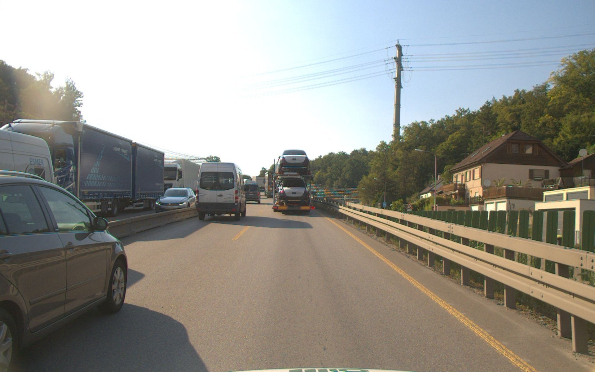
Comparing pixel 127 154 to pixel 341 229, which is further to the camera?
pixel 127 154

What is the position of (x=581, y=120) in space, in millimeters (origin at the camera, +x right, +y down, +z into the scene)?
(42588, -9135, 76229)

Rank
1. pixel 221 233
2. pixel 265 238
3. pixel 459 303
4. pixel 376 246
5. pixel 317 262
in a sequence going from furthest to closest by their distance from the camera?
pixel 221 233 → pixel 265 238 → pixel 376 246 → pixel 317 262 → pixel 459 303

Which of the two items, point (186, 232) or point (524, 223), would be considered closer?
point (524, 223)

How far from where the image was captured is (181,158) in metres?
46.1

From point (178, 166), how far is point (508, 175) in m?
37.8

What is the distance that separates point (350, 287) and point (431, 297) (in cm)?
129

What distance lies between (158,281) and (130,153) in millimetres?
21278

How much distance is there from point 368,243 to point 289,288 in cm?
677

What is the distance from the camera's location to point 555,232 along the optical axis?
32.6 ft

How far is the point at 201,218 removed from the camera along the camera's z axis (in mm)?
23224

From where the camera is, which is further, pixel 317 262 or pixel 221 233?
pixel 221 233

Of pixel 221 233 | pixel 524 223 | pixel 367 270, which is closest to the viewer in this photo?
pixel 367 270

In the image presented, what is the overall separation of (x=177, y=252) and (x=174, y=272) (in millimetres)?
2921

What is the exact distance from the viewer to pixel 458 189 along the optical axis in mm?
64295

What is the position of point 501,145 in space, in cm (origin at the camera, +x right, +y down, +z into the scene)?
(2307, -414, 5807)

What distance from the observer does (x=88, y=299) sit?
203 inches

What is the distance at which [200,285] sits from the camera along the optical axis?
7.82m

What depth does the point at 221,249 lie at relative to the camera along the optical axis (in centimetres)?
1243

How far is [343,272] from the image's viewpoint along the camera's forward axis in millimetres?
9175

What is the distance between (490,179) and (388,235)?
155 feet

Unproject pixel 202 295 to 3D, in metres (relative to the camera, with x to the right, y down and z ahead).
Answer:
(-1.44, 1.55, 7.22)

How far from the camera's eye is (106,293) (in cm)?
567
